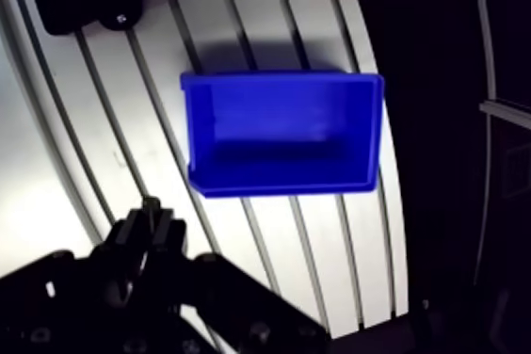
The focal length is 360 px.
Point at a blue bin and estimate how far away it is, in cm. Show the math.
Location: (284, 125)
Opposite edges: (188, 135), (380, 130)
Size in the image = √((380 − 188)² + (135 − 130)²) = 192 px
Actual size ≈ 17.0 cm
Depth = focal length × actual size / size in the image = 360 × 17.0 / 192 = 31.9 cm
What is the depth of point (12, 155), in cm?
35.8
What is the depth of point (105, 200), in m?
0.394
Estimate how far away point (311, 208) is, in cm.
38.5
